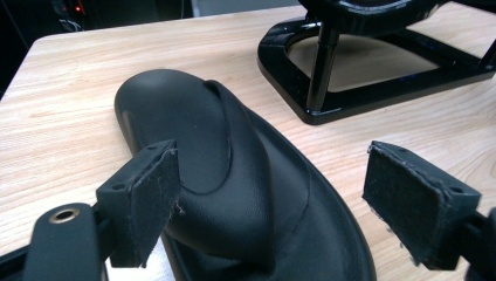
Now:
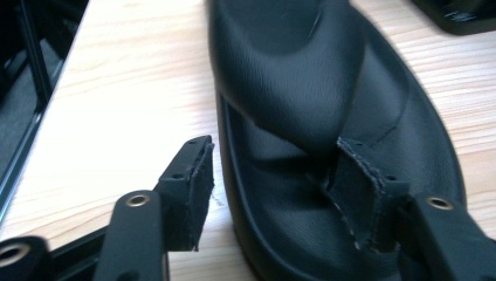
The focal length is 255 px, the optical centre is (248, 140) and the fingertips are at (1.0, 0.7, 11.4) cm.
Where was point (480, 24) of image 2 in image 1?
[328, 116]
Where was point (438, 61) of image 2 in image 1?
[306, 147]
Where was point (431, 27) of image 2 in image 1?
[299, 118]
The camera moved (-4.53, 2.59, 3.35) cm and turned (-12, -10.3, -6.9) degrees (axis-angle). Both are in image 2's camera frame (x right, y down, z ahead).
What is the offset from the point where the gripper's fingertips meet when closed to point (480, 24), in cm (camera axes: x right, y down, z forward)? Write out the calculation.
Match in image 1: (328, 116)
Lens distortion: small
Without the rotation = (328, 116) rotated by (12, 10.3, 6.9) degrees = (393, 70)
Shift in x = 393 - 480 = -87 px
Pixels from centre = 393 - 248 = 145 px
Depth = (focal length * move right - pixels from centre * move ahead) / shift = (255 * (-4.53) - 145 * 3.35) / (-87) = (-1155.15 - 485.75) / (-87) = -1640.9 / (-87) = 18.9 cm
Right of the camera ~ 17.3 cm
Down from the camera ~ -8.8 cm
From the fingertips = (right, down, depth) - fingertips = (17.3, -8.8, 18.9) - (1.0, 0.7, 11.4) = (16.3, -9.5, 7.5) cm
Between the fingers? no
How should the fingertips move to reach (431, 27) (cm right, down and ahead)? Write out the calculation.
Match in image 1: (299, 118)
Lens distortion: small
Without the rotation = (299, 118) rotated by (12, 10.3, 6.9) degrees = (358, 69)
Shift in x = 358 - 431 = -73 px
Pixels from centre = 358 - 248 = 110 px
Depth = (focal length * move right - pixels from centre * move ahead) / shift = (255 * (-4.53) - 110 * 3.35) / (-73) = (-1155.15 - 368.5) / (-73) = -1523.65 / (-73) = 20.9 cm
Right of the camera ~ 15.2 cm
Down from the camera ~ -9.4 cm
From the fingertips = (right, down, depth) - fingertips = (15.2, -9.4, 20.9) - (1.0, 0.7, 11.4) = (14.2, -10.1, 9.5) cm
Between the fingers? no
